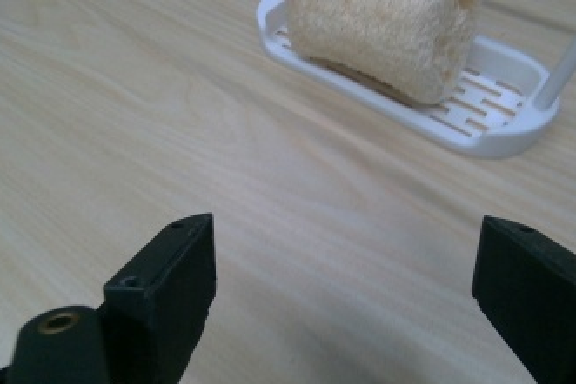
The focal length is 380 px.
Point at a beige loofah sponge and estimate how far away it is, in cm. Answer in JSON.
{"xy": [395, 39], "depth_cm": 15.4}
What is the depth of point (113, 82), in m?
0.208
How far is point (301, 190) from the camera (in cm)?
16.8
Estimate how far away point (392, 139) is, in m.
0.182
